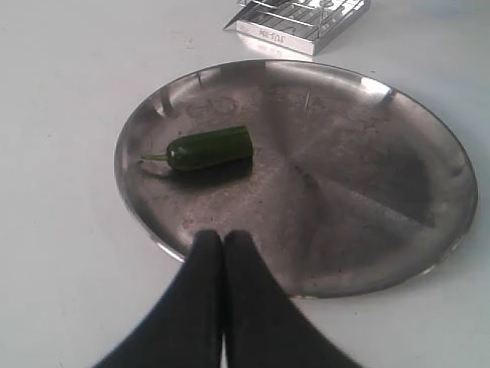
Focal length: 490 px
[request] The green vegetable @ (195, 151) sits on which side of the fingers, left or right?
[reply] left
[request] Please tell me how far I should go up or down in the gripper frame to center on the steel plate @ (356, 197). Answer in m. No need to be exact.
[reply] down: 0.09 m
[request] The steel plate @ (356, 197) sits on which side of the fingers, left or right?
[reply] right
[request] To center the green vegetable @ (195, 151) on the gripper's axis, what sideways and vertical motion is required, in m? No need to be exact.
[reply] left: 0.02 m / down: 0.06 m
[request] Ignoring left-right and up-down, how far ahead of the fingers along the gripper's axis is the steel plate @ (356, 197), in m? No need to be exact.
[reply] about 0.21 m
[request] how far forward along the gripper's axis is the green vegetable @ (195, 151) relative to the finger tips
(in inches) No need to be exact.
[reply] about 9 in
